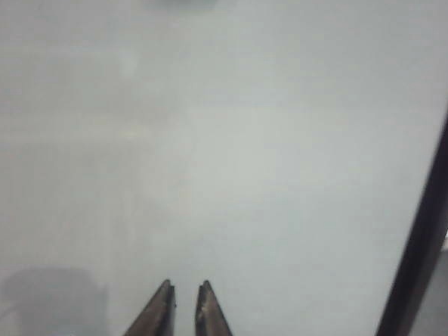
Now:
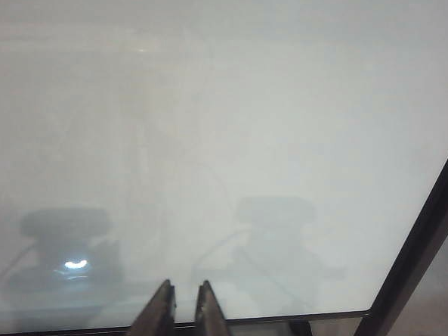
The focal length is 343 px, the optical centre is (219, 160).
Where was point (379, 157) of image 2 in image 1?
[341, 245]
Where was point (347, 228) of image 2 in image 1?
[322, 310]
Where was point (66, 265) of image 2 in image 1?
out of view
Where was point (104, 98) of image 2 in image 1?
[94, 211]
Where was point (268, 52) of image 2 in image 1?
[235, 167]
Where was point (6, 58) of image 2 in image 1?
[10, 185]
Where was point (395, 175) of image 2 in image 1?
[358, 260]
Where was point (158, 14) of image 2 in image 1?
[141, 144]
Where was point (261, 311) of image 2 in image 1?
out of view
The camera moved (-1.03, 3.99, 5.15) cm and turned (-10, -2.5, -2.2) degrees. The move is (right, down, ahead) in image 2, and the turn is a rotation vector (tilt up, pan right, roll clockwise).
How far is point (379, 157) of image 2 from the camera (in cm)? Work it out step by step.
Same point in image 1: (341, 245)
Lens distortion: small
With the camera's turn undone = (341, 245) rotated by (10, 2.5, 2.2) degrees = (352, 189)
Shift in y = 189 - 157 = 32 px
Pixels from centre = 189 - 160 = 29 px
Depth = (focal length · move down - pixels from centre · move ahead) / shift = (343 · 3.99 - 29 · 5.15) / 32 = (1368.57 - 149.35) / 32 = 1219.22 / 32 = 38.1 cm
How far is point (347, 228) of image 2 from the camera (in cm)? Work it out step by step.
Same point in image 1: (322, 310)
Lens distortion: small
With the camera's turn undone = (322, 310) rotated by (10, 2.5, 2.2) degrees = (327, 248)
Shift in x = 327 - 347 = -20 px
Pixels from centre = 327 - 219 = 108 px
Depth = (focal length · move right - pixels from centre · move ahead) / shift = (343 · (-1.03) - 108 · 5.15) / (-20) = (-353.29 - 556.2) / (-20) = -909.49 / (-20) = 45.5 cm
